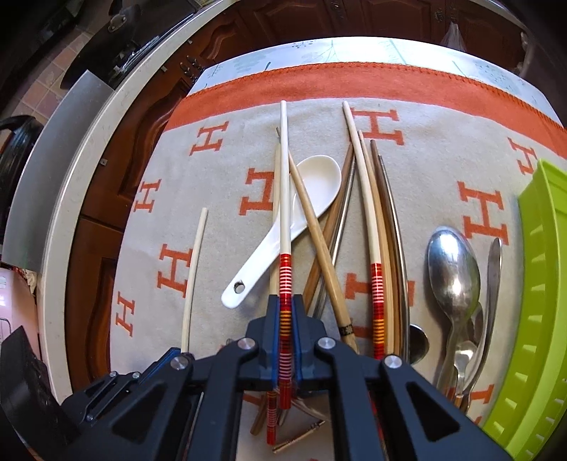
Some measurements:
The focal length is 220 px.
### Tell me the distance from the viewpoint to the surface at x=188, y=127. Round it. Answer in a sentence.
The depth is 24 centimetres.

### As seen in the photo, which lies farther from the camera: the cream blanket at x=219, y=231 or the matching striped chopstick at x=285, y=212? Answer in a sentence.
The cream blanket is more distant.

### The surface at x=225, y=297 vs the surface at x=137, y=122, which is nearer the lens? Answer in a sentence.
Pretty sure it's the surface at x=225, y=297.

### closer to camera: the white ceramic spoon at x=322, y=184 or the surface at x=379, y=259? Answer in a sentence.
I'd say the surface at x=379, y=259.

